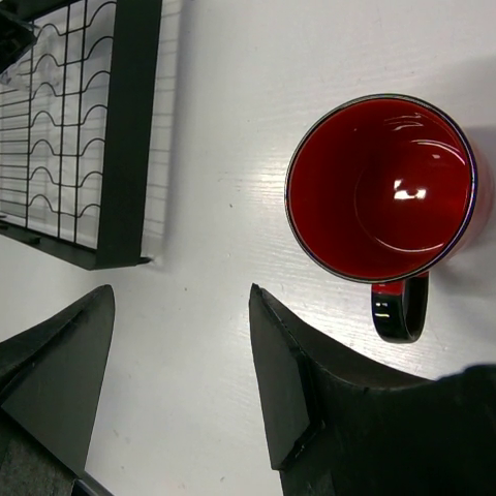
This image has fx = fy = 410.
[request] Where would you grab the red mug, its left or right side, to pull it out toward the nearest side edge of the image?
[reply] right
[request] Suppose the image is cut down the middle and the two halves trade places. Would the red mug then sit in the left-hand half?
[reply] yes
